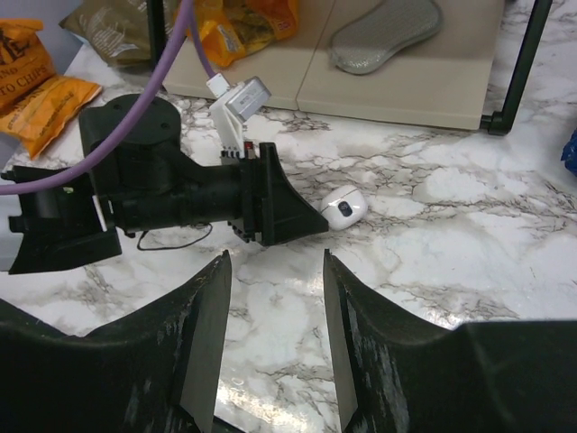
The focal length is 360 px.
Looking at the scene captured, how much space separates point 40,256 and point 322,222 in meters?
0.258

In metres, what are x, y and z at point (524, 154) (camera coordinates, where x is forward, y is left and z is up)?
(0.404, -0.269, 0.073)

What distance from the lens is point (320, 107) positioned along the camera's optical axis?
1.560 ft

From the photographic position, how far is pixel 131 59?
585 millimetres

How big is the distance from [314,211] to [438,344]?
34.0cm

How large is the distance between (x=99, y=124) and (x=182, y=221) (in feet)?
0.370

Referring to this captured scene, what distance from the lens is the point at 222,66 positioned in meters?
0.515

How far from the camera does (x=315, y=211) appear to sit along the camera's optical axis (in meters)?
0.381

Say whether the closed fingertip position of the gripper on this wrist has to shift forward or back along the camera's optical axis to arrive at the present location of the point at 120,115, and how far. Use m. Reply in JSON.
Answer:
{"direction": "forward", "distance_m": 0.108}

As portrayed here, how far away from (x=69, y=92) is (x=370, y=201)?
0.547 m

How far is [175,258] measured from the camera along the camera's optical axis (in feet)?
1.544

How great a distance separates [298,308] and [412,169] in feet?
0.708

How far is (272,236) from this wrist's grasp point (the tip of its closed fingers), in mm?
200

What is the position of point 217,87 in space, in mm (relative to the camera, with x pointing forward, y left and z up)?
(332, 69, 123)

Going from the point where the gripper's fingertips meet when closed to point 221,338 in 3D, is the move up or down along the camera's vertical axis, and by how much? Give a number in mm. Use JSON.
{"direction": "down", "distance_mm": 24}

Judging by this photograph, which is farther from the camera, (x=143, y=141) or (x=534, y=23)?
(x=534, y=23)

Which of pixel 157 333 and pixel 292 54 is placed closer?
pixel 157 333

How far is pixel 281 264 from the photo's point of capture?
43.0 centimetres

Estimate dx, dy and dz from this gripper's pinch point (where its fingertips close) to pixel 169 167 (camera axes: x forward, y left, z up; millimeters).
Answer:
(134, 91, 60)

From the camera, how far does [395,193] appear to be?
426 millimetres

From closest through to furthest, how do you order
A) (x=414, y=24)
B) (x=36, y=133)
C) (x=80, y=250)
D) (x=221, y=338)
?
(x=221, y=338) < (x=80, y=250) < (x=414, y=24) < (x=36, y=133)

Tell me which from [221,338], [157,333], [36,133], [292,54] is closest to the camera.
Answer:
[157,333]

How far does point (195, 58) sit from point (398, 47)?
308mm

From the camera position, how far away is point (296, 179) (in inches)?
18.40

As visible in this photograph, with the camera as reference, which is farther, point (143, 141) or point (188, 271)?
point (188, 271)

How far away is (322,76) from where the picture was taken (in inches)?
19.02

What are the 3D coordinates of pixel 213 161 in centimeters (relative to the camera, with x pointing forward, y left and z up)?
(51.1, 11.2, 8.3)
